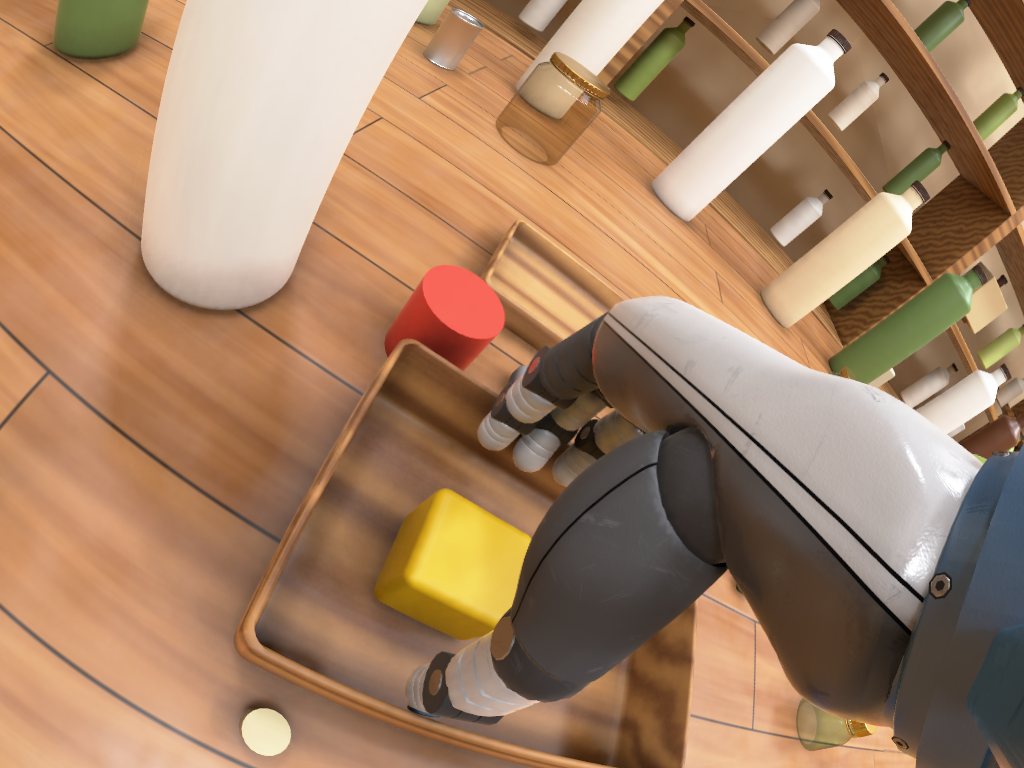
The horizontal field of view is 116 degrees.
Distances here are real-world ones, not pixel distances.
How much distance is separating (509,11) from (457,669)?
237.8 centimetres

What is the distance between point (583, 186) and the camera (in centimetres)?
71.4

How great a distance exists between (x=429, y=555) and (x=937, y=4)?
273.5 cm

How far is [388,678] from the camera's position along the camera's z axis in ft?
0.71

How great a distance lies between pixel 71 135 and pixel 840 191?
104.72 inches

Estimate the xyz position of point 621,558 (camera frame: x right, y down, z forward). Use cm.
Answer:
(2.3, 3.6, 9.9)

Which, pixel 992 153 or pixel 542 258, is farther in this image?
pixel 992 153

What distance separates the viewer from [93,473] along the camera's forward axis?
18.4cm

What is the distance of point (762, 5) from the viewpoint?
59.23 inches

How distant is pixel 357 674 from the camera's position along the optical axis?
210 millimetres

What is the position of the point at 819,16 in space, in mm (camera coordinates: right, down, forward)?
(1295, -1548, 1449)

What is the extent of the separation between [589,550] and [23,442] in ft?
0.87

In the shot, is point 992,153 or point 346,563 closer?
point 346,563

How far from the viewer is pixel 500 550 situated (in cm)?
23.9

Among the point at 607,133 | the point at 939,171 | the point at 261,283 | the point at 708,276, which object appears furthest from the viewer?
the point at 939,171

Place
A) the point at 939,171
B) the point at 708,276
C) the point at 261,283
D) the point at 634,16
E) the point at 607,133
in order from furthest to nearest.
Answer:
the point at 939,171 → the point at 607,133 → the point at 708,276 → the point at 634,16 → the point at 261,283

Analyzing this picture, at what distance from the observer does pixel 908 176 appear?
1.34 m

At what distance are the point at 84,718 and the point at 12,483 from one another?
4.46 inches

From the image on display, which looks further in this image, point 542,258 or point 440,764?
point 542,258

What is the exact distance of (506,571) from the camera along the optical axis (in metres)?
0.23

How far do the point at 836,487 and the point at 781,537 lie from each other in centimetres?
1.2

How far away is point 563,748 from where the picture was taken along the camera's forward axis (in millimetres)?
242

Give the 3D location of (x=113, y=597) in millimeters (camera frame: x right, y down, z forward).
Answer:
(-179, 96, 163)
